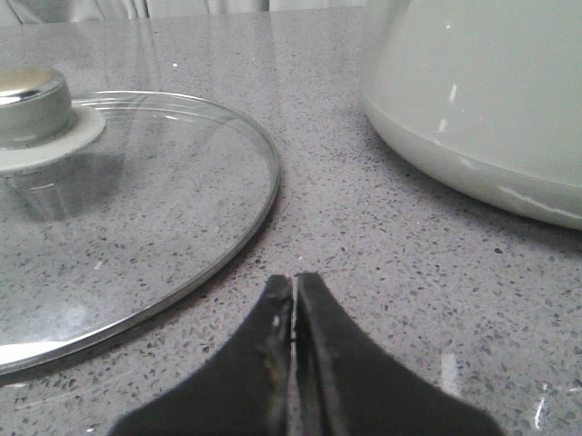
Point x=284, y=215 is how far from the camera? Answer in a sentence.
It's about 22.4 cm away.
Where along the depth axis is point x=454, y=192, counting from the camera? Tell me briefly.
23.6 cm or so.
Point x=191, y=121 or point x=305, y=259, which one's closer? Tell me briefly.
Point x=305, y=259, by the look of it.
Say the depth of point x=326, y=197. Answer in a sentence.
I'd estimate 23.6 cm.
Estimate the camera's range to point x=483, y=171. Answer in a sentence.
It's roughly 18.8 cm from the lens.
For this image, determine the depth of point x=507, y=280. Tell me briefly.
Around 18.3 cm.
How far are point x=191, y=121 and point x=483, y=171 from each other? Tell me briefly.
Roughly 20.7 cm in a straight line.
